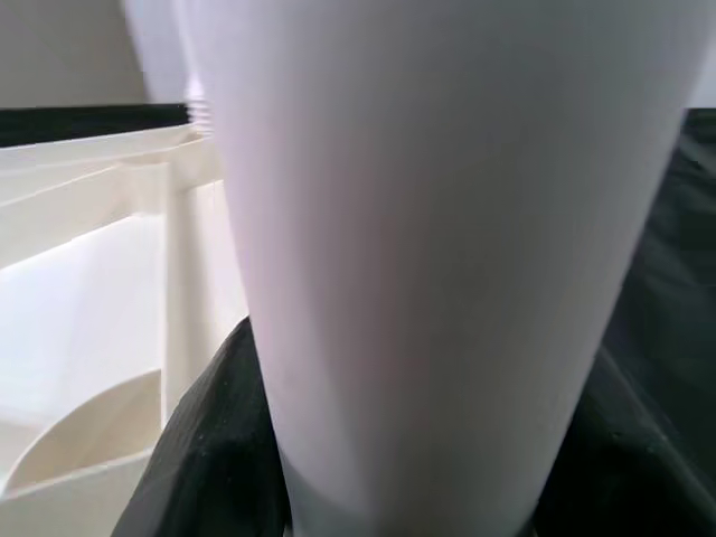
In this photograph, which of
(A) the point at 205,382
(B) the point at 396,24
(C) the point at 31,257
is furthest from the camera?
(C) the point at 31,257

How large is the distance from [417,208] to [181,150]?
0.295 m

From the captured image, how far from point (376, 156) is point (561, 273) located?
2.6 cm

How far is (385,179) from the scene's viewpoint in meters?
0.046

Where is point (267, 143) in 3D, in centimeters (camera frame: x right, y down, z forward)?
(-1.0, -1.2, 4.8)

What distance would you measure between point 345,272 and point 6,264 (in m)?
0.250

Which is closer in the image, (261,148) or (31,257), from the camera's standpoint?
(261,148)

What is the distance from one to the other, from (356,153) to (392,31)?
0.037 feet

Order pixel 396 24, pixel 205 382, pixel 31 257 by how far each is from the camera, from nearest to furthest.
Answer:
pixel 396 24 → pixel 205 382 → pixel 31 257

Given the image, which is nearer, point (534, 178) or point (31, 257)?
point (534, 178)

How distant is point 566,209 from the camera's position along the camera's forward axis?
0.048m

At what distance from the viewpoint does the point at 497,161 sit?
45mm

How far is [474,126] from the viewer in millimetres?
43

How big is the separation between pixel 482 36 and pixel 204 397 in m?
0.053

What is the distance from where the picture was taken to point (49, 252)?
23.7 cm

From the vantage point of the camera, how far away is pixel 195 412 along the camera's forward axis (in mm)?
59

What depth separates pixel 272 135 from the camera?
47 mm

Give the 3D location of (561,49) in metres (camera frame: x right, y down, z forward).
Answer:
(0.018, -0.019, 0.041)

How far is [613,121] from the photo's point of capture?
45 millimetres

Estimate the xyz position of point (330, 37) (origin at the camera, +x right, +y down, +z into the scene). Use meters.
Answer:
(-0.003, -0.020, 0.040)

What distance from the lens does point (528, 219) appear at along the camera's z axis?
4.8 cm

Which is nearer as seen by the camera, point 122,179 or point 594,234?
point 594,234

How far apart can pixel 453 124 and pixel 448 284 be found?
17mm
